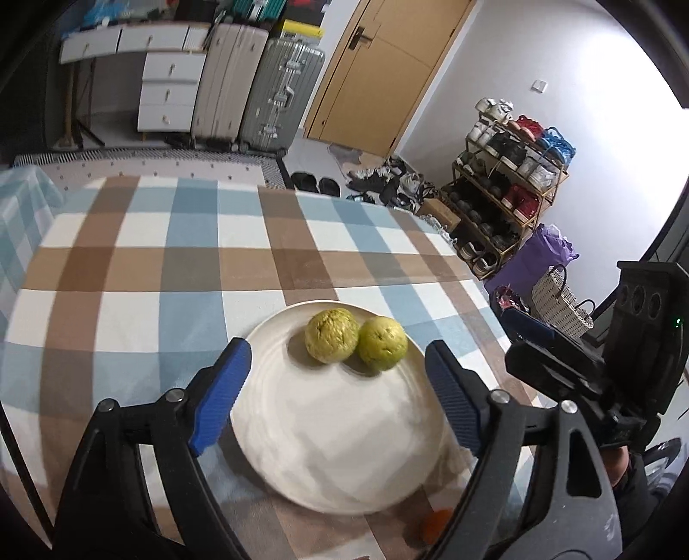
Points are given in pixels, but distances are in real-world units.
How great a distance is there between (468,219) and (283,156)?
4.470 feet

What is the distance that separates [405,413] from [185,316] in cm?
25.1

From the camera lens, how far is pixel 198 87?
110.9cm

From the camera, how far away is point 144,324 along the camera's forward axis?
206 mm

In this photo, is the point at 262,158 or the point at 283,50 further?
the point at 262,158

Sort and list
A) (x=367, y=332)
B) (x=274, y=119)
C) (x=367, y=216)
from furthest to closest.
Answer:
(x=274, y=119)
(x=367, y=216)
(x=367, y=332)

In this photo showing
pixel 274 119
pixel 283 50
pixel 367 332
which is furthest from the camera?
pixel 274 119

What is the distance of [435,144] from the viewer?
233.9cm

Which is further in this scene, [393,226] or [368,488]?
[393,226]

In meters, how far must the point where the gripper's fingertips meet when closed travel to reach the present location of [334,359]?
0.119

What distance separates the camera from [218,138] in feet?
4.631

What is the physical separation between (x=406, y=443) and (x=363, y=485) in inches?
2.54

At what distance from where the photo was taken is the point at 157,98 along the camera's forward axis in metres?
1.040

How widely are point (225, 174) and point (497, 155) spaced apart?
1.686 m

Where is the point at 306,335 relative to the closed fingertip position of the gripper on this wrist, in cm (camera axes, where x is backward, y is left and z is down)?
(-12.3, 3.0, 2.9)

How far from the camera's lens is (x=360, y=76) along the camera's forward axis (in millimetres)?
1960

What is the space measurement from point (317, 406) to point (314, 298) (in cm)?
13.5

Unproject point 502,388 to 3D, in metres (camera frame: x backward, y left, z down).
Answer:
(-0.333, -0.264, 0.190)

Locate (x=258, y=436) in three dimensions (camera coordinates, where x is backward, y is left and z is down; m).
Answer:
(-0.182, 0.066, 0.139)

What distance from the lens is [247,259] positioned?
321 millimetres

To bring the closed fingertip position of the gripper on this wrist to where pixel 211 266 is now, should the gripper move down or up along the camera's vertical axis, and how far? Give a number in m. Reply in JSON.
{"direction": "up", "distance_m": 0.039}

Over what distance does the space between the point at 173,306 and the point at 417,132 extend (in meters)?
2.964

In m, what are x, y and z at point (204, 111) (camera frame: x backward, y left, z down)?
(-1.236, 0.804, -0.955)

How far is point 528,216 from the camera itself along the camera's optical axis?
52.05 inches

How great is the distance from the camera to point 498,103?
136.8cm

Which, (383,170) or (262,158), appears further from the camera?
(383,170)

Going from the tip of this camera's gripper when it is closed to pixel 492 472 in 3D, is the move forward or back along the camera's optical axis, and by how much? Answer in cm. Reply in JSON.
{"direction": "back", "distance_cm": 8.6}
